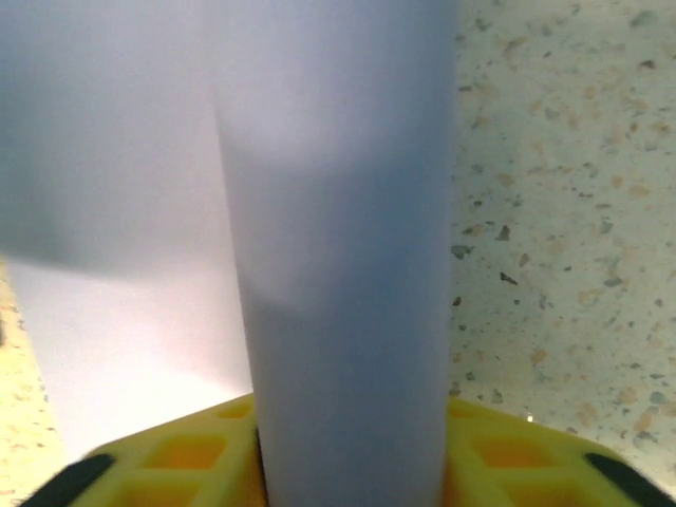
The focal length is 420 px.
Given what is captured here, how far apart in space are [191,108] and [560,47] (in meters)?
0.081

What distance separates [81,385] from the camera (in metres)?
0.127

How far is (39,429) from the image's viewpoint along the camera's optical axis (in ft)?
0.445

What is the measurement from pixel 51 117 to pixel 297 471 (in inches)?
4.27

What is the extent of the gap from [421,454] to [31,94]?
0.127 meters

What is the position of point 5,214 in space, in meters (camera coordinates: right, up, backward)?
(-0.098, 0.013, -0.120)

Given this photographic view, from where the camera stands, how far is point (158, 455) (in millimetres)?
68

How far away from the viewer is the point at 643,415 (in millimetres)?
90

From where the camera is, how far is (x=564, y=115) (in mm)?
82

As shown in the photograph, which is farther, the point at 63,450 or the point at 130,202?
the point at 63,450

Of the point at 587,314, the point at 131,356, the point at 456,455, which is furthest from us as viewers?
the point at 131,356

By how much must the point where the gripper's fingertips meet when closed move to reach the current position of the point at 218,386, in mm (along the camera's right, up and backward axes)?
(-36, -1, -23)

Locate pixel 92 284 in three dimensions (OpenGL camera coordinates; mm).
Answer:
(-71, -8, -118)

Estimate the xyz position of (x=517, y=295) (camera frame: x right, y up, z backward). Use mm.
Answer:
(39, -8, -91)

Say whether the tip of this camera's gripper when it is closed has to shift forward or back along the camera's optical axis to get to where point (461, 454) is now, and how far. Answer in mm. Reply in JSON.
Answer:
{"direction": "back", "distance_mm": 29}

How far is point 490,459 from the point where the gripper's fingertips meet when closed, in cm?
3.2

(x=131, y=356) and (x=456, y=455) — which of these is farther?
(x=131, y=356)

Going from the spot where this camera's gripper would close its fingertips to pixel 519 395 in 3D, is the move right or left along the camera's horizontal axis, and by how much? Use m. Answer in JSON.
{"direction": "right", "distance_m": 0.040}

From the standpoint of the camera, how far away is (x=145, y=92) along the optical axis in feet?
0.329

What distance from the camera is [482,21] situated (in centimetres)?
8.2

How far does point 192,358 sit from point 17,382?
6.8 cm

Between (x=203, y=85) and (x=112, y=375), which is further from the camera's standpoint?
(x=112, y=375)

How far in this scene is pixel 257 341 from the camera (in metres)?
0.061

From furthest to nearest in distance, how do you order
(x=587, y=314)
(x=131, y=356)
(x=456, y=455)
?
(x=131, y=356)
(x=587, y=314)
(x=456, y=455)

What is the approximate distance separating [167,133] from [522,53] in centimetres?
8.2

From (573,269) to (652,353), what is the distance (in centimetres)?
2.4

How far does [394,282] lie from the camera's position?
54 millimetres
